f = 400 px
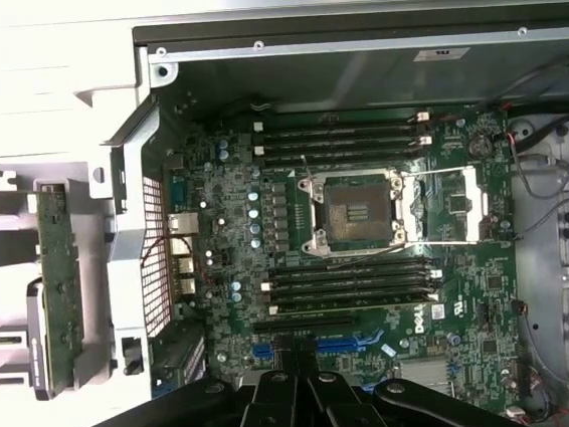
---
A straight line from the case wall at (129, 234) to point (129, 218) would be 9 mm long.
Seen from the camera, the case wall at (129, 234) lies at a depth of 210 mm.
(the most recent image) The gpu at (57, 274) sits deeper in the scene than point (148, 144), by 75 mm.
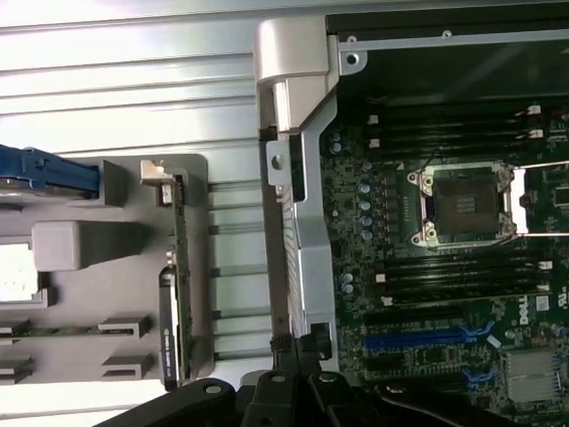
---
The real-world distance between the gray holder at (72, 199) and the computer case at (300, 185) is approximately 202 mm.
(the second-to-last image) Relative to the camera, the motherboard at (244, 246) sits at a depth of 349 mm.
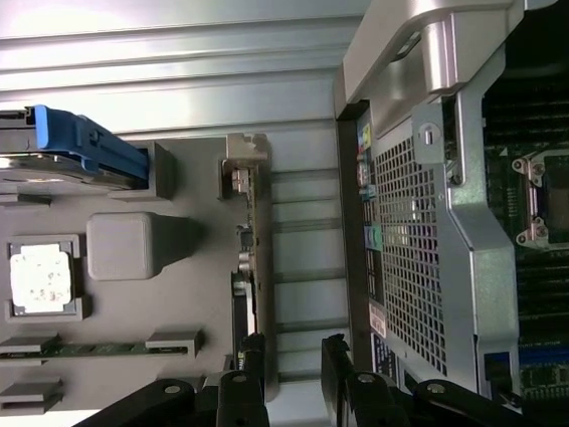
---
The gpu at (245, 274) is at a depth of 233 mm.
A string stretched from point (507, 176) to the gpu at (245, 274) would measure 210 mm.
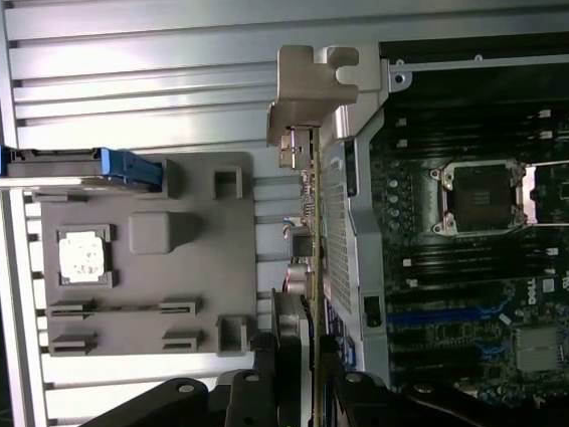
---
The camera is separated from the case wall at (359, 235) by 249 mm.
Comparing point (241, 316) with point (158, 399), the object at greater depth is point (241, 316).
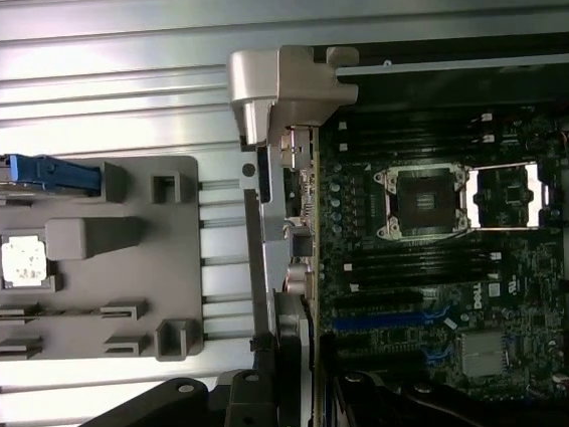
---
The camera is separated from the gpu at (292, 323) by 142 mm.
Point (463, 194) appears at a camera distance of 397 mm.
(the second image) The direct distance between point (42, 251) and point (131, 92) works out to 202 mm.
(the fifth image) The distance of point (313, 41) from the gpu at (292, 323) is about 350 mm.
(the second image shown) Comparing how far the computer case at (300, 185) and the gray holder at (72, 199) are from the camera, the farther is the gray holder.
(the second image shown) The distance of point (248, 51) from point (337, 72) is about 192 mm.
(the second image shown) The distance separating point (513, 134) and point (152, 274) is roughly 351 mm.
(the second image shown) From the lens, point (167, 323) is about 285 mm away.
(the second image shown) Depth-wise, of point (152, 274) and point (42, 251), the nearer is point (42, 251).
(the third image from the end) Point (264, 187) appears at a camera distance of 306 mm.
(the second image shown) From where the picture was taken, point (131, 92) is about 368 mm away.
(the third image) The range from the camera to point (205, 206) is 306 mm.
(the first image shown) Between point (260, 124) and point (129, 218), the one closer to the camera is point (129, 218).
